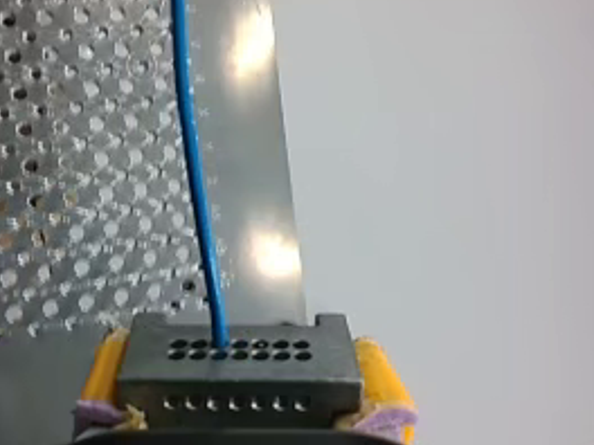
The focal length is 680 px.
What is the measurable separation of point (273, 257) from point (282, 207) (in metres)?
0.031

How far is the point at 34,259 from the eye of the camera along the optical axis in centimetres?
37.2

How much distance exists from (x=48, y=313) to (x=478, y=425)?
3.077 feet

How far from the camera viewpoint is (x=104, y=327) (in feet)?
1.258

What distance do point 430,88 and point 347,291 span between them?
1.212 ft

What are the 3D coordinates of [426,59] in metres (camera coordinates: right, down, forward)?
(0.214, -0.271, 1.177)

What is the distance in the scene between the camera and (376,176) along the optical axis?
113.9 cm

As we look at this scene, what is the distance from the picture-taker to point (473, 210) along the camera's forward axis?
3.927 feet

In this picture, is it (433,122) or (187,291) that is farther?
(433,122)

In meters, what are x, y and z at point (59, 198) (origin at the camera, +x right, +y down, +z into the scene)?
(-0.135, -0.014, 0.376)

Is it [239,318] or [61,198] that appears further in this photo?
[239,318]

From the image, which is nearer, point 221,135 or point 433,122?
point 221,135

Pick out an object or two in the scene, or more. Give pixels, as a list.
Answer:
- black connector [237, 369]
- blue cable [196, 169]

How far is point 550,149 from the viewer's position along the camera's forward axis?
125.1cm

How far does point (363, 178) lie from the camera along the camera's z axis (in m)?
1.131

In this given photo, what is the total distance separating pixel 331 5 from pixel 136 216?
82.6cm

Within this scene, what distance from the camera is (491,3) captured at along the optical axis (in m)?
1.221

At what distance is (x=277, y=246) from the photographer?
1.376 ft
